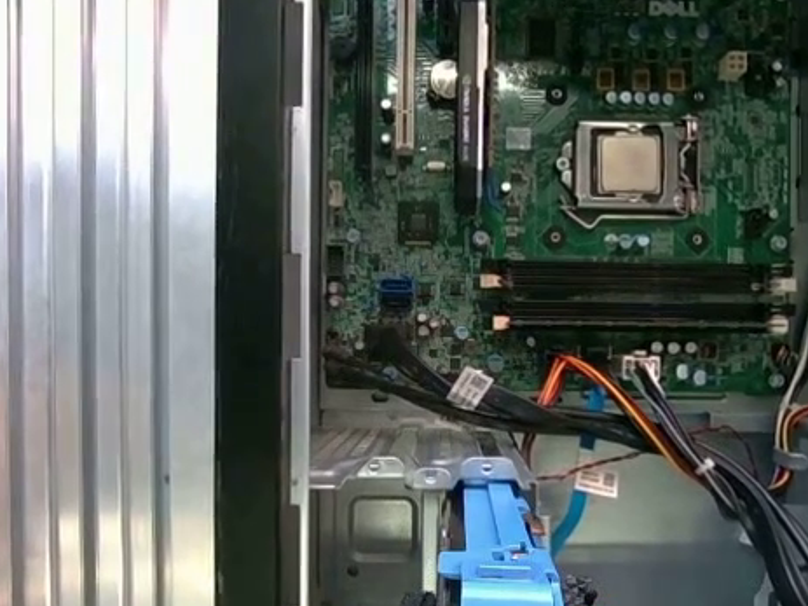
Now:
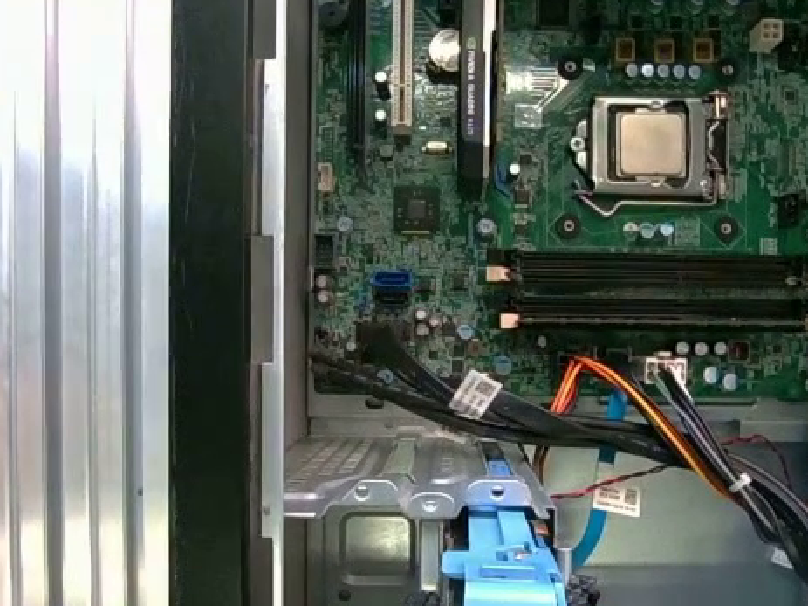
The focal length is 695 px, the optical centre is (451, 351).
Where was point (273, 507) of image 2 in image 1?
[300, 478]
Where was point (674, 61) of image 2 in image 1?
[650, 89]
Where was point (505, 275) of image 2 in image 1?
[497, 281]
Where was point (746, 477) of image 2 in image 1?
[709, 462]
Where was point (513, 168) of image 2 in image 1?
[505, 186]
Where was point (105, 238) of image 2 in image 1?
[136, 247]
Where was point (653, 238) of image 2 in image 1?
[631, 248]
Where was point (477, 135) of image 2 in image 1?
[471, 160]
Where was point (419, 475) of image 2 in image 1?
[421, 458]
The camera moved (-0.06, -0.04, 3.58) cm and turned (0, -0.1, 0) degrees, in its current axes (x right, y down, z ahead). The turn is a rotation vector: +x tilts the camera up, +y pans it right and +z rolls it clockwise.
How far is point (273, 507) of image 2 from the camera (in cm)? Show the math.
Same point in image 1: (300, 478)
Lens distortion: small
With the camera's turn undone = (300, 478) rotated by (0, 0.1, 0) degrees = (301, 478)
Disparity in y = 478 - 507 = -29 px
Pixels from centre = 478 - 351 = 127 px
Depth = (focal length * move down - pixels from centre * move ahead) / disparity = (695 * (-0.04) - 127 * 3.58) / (-29) = (-27.8 - 454.66) / (-29) = -482.46 / (-29) = 16.6 cm
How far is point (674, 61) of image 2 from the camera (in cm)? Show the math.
Same point in image 1: (650, 89)
Lens distortion: small
With the camera's turn undone = (650, 89) rotated by (0, 0.1, 0) degrees = (651, 89)
Disparity in y = 89 - 61 = 28 px
Pixels from centre = 89 - 351 = -262 px
Depth = (focal length * move down - pixels from centre * move ahead) / disparity = (695 * (-0.04) - (-262) * 3.58) / 28 = (-27.8 - (-937.96)) / 28 = 910.16 / 28 = 32.5 cm
